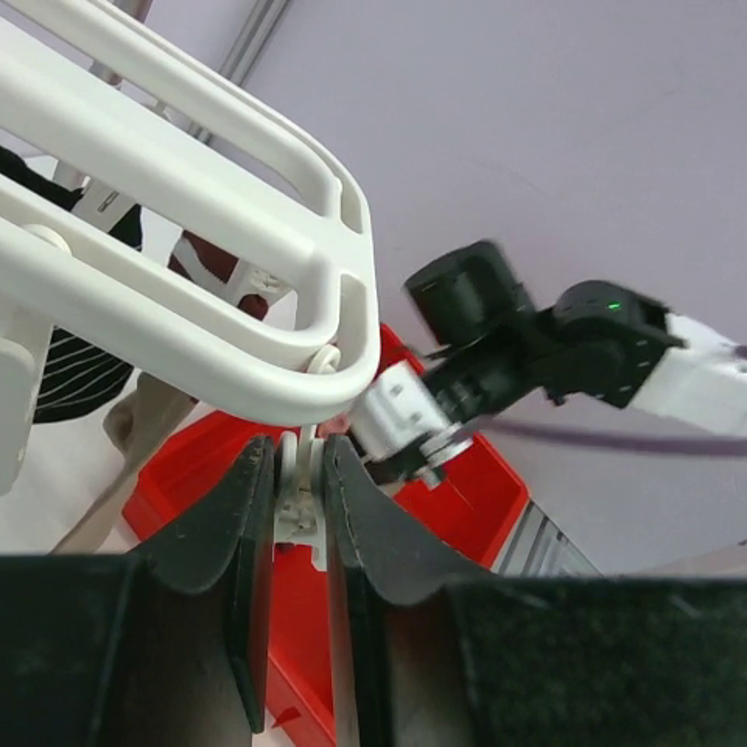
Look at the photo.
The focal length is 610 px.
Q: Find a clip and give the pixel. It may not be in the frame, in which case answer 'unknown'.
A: x=298, y=506
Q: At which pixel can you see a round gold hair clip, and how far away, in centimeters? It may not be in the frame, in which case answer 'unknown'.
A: unknown
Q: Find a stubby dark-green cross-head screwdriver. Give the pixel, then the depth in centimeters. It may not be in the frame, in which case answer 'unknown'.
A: unknown
